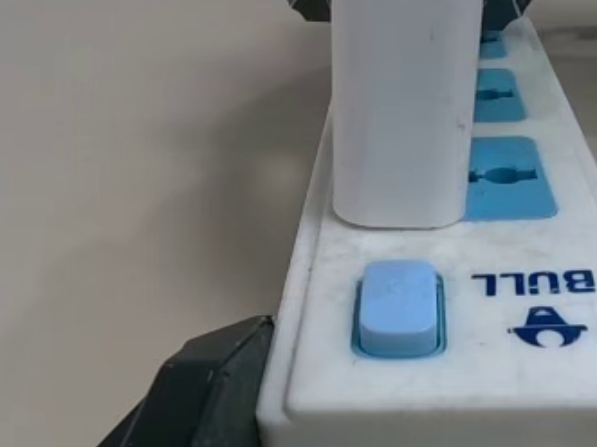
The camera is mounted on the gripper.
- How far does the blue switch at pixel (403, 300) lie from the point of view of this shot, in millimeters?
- Maybe 98 millimeters.
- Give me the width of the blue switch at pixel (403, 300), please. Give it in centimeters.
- 1 centimeter
